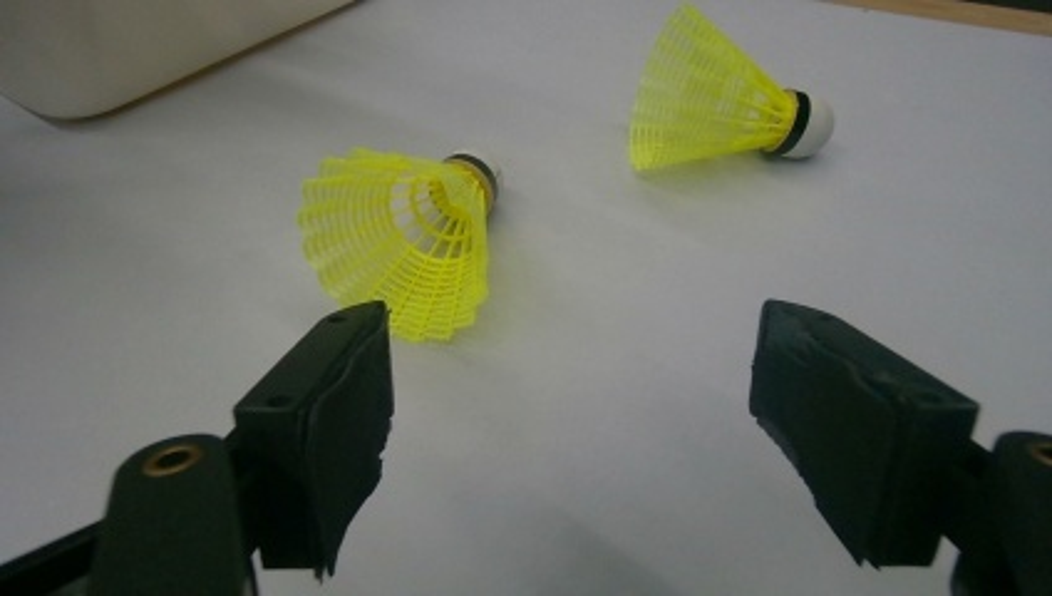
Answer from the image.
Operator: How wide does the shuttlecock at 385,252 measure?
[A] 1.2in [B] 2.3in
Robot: [B]
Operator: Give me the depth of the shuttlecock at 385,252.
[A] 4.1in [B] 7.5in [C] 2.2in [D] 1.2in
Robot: [B]
